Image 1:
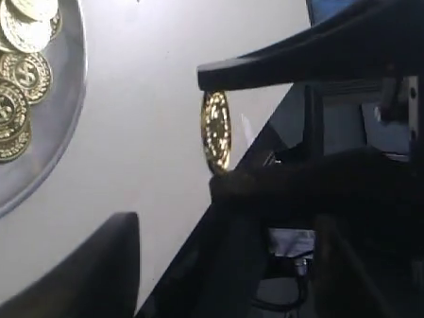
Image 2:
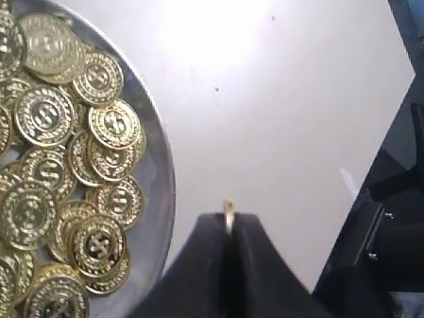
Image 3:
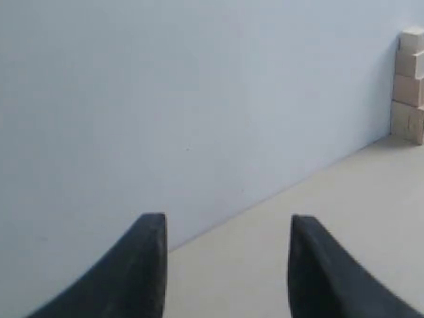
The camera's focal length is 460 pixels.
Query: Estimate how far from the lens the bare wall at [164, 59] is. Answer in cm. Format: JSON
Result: {"estimate_cm": 61.3}
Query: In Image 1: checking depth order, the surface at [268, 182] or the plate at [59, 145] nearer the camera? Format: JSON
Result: {"estimate": "surface at [268, 182]"}
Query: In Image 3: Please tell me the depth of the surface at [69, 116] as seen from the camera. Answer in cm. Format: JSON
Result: {"estimate_cm": 56.8}
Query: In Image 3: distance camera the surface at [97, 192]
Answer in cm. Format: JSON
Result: {"estimate_cm": 63.6}
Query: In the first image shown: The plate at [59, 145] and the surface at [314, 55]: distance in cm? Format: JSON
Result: {"estimate_cm": 17.6}
